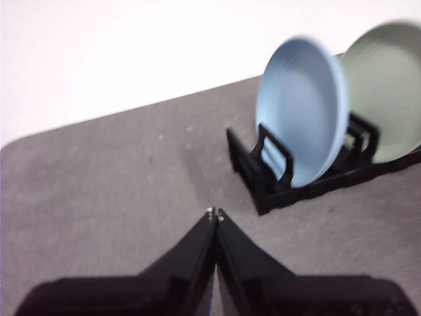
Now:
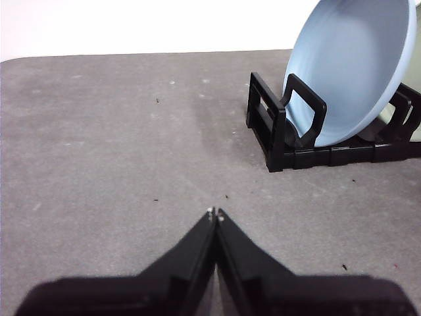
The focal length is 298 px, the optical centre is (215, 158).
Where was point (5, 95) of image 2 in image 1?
[15, 182]
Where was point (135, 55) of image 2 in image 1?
[122, 113]
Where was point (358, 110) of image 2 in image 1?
[321, 153]
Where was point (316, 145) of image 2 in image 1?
[292, 186]
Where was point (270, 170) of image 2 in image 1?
[259, 214]
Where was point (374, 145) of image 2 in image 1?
[344, 173]
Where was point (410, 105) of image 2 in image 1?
[366, 133]
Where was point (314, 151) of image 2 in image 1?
[292, 190]
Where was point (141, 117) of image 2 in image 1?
[140, 181]
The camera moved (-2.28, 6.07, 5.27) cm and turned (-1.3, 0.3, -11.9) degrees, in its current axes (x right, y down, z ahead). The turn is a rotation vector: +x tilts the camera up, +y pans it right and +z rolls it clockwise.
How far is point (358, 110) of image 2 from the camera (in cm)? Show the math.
Same point in image 1: (321, 153)
Lens distortion: small
Without the rotation = (321, 153) rotated by (1.3, -0.3, 11.9) degrees = (319, 168)
Shift in y = 168 − 110 = 58 px
Pixels from centre = 168 − 158 = 10 px
Depth = (focal length × move down − pixels from centre × move ahead) ÷ shift = (298 × 6.07 − 10 × 5.27) ÷ 58 = (1808.86 − 52.7) ÷ 58 = 1756.16 ÷ 58 = 30.3 cm
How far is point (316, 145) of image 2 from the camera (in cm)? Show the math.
Same point in image 1: (292, 186)
Lens distortion: small
Without the rotation = (292, 186) rotated by (1.3, -0.3, 11.9) degrees = (283, 194)
Shift in y = 194 − 145 = 49 px
Pixels from centre = 194 − 158 = 36 px
Depth = (focal length × move down − pixels from centre × move ahead) ÷ shift = (298 × 6.07 − 36 × 5.27) ÷ 49 = (1808.86 − 189.72) ÷ 49 = 1619.14 ÷ 49 = 33.0 cm
